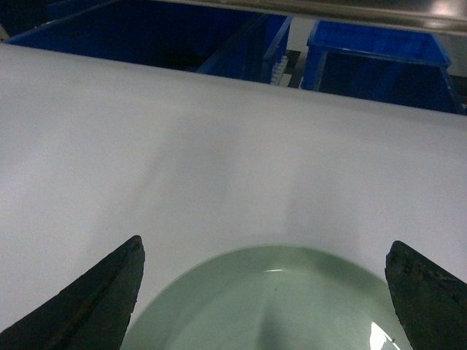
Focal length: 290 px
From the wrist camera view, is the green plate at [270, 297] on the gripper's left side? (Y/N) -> N
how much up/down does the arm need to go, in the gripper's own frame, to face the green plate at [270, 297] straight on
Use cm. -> 7.5 down
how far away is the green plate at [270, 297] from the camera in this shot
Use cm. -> 17.2
